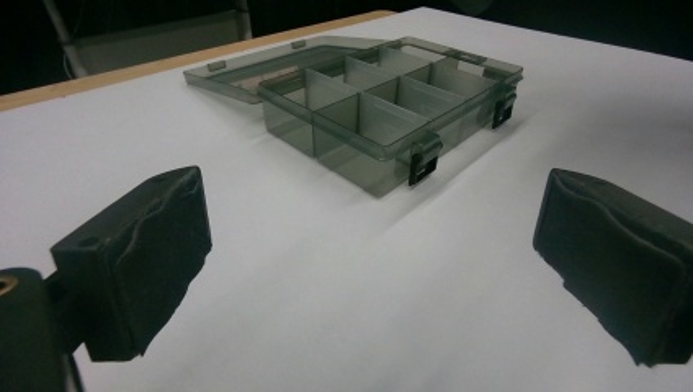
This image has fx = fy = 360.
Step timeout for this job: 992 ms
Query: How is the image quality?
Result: The image is somewhat dim and grainy, with a dark background and a paler tabletop.
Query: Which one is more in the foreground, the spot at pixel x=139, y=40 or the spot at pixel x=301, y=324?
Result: spot at pixel x=301, y=324
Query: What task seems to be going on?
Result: The gripper may be about to approach or handle the open box, though the exact task isn't clear.
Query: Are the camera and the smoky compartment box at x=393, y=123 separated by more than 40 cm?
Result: no
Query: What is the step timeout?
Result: 992 ms
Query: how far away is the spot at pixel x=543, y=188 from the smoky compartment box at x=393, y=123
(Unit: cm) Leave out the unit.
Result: 11.7
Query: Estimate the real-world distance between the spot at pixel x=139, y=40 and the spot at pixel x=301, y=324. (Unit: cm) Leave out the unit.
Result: 161.9
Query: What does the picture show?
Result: An open, smoky translucent compartment box sits on a white surface, with two dark gripper fingers in the foreground.
